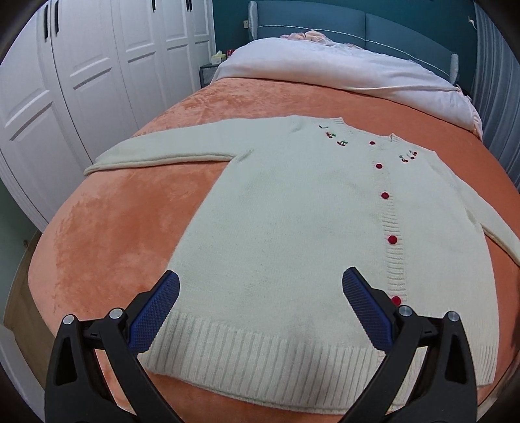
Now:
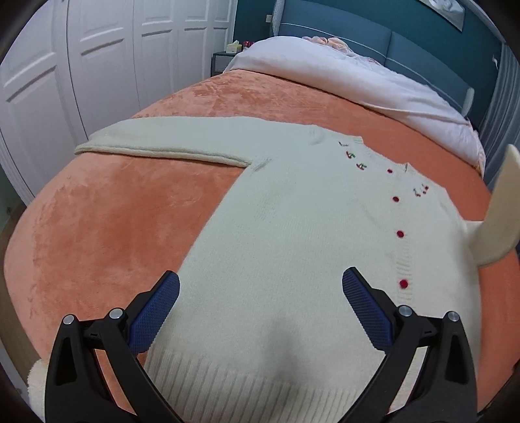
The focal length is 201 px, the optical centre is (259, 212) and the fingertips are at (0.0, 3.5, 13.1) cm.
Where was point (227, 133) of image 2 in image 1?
[213, 135]
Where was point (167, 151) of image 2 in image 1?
[165, 158]
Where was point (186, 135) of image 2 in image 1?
[178, 143]
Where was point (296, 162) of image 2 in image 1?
[276, 148]
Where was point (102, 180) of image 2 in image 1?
[112, 191]
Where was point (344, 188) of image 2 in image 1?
[324, 163]
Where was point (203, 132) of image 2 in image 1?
[193, 138]
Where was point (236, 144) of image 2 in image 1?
[222, 142]
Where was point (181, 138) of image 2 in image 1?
[175, 146]
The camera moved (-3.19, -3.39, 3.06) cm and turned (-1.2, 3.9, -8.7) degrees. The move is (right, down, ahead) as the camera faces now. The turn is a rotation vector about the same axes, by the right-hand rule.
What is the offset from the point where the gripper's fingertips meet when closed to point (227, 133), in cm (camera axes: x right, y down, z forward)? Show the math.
Match in image 1: (213, 135)
Lens distortion: small
Corrected for the turn = (213, 135) rotated by (1.2, -3.9, 8.7) degrees = (211, 122)
Parallax in x = 211 − 227 = -16 px
Pixels from centre = 211 − 259 = -48 px
Depth = (focal length × move right − pixels from centre × move ahead) / parallax = (201 × (-3.19) − (-48) × 3.06) / (-16) = (-641.19 − (-146.88)) / (-16) = -494.31 / (-16) = 30.9 cm
Right of the camera ≈ -5.4 cm
Down from the camera ≈ -12.8 cm
Offset = (right, down, depth) − fingertips = (-5.4, -12.8, 30.9) − (0.0, 3.5, 13.1) = (-5.4, -16.3, 17.8) cm
Between the fingers? no
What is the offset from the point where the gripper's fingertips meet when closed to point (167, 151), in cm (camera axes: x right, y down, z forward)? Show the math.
Match in image 1: (165, 158)
Lens distortion: too large to triangulate
Estimated depth ≈ 26.6 cm
Right of the camera ≈ -13.7 cm
Down from the camera ≈ -9.0 cm
Offset = (right, down, depth) − fingertips = (-13.7, -9.0, 26.6) − (0.0, 3.5, 13.1) = (-13.7, -12.5, 13.5) cm
Between the fingers? no
